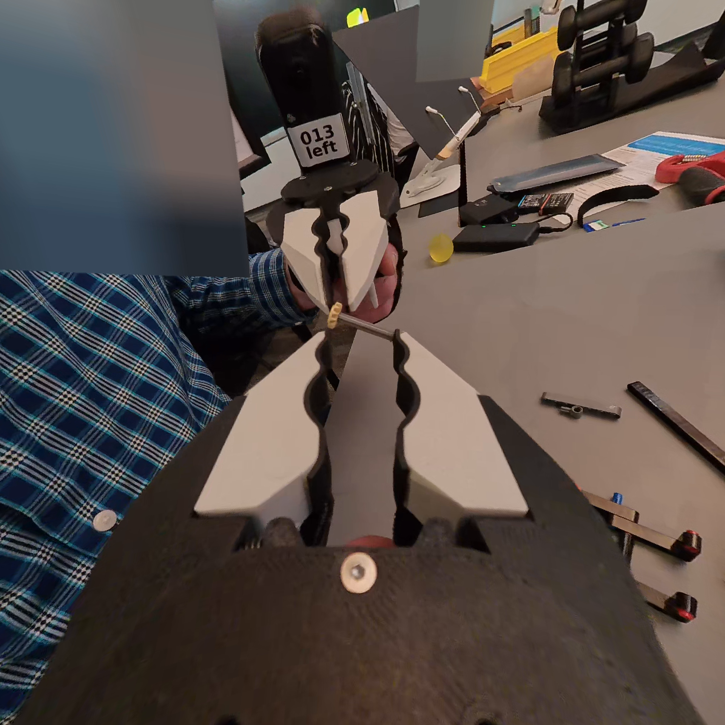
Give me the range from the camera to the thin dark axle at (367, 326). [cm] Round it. Looks like 15 centimeters.
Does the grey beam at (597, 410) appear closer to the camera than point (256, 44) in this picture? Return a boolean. false
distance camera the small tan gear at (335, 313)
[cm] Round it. It's roughly 14 centimeters from the lens.
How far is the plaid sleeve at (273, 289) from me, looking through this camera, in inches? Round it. The camera is 13 inches from the plaid sleeve at (273, 289).
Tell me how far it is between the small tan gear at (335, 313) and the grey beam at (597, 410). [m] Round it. I'd say 0.24 meters.
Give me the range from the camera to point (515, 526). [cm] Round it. I'd say 6 centimeters.
